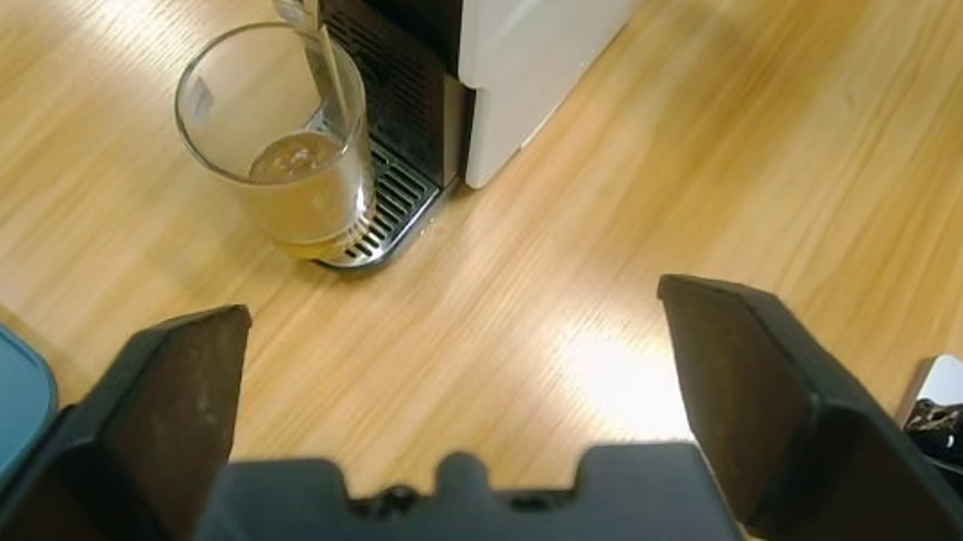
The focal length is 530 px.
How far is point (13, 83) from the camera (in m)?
0.320
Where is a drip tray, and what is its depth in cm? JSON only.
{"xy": [405, 194], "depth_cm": 29.1}
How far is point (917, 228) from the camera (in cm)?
33.1
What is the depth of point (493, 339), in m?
0.301
